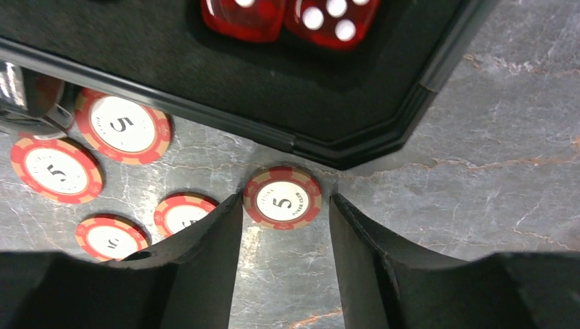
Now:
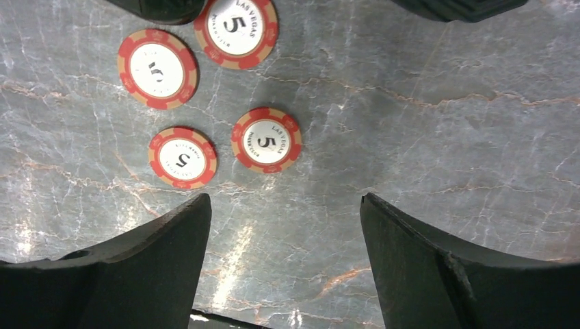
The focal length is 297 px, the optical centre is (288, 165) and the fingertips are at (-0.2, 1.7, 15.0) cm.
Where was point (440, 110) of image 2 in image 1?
[374, 181]
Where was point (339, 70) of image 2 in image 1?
[250, 154]
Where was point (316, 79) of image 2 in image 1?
[228, 164]
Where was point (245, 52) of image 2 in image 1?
[142, 148]
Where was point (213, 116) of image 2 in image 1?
[131, 203]
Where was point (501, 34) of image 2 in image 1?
[431, 104]
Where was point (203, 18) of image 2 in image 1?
[86, 121]
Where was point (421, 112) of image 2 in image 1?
[353, 184]
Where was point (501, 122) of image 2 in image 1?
[446, 187]
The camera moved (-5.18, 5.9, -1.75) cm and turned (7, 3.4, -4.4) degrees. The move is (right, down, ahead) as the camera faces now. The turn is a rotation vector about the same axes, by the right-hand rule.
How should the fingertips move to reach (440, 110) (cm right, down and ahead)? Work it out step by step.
Same point in image 1: (374, 181)
Lens distortion: small
Without the rotation = (374, 181) rotated by (-7, -3.4, 4.4) degrees = (353, 223)
Shift in y = 223 − 110 = 113 px
Pixels from centre = 223 − 165 = 58 px
Depth = (focal length × move down − pixels from centre × move ahead) ÷ shift = (297 × 5.9 − 58 × (-1.75)) ÷ 113 = (1752.3 − (-101.5)) ÷ 113 = 1853.8 ÷ 113 = 16.4 cm
Right of the camera = (x − centre x) × depth ÷ focal length = (440 − 288) × 16.4 ÷ 297 = 8.4 cm
Down from the camera = (y − centre y) × depth ÷ focal length = (110 − 165) × 16.4 ÷ 297 = -3.0 cm
From the fingertips = (right, down, depth) − fingertips = (8.4, -3.0, 16.4) − (-0.2, 1.7, 15.0) = (8.6, -4.7, 1.4) cm
If I closed now, would that point be between the fingertips? no
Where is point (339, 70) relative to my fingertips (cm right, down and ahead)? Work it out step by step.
Same point in image 1: (250, 154)
Lens distortion: small
Without the rotation = (250, 154) rotated by (-7, -3.4, 4.4) degrees = (231, 187)
Shift in y = 187 − 70 = 117 px
Pixels from centre = 187 − 165 = 22 px
Depth = (focal length × move down − pixels from centre × move ahead) ÷ shift = (297 × 5.9 − 22 × (-1.75)) ÷ 117 = (1752.3 − (-38.5)) ÷ 117 = 1790.8 ÷ 117 = 15.3 cm
Right of the camera = (x − centre x) × depth ÷ focal length = (339 − 288) × 15.3 ÷ 297 = 2.6 cm
Down from the camera = (y − centre y) × depth ÷ focal length = (70 − 165) × 15.3 ÷ 297 = -4.9 cm
From the fingertips = (right, down, depth) − fingertips = (2.6, -4.9, 15.3) − (-0.2, 1.7, 15.0) = (2.8, -6.6, 0.3) cm
If I closed now, would that point be between the fingertips? no
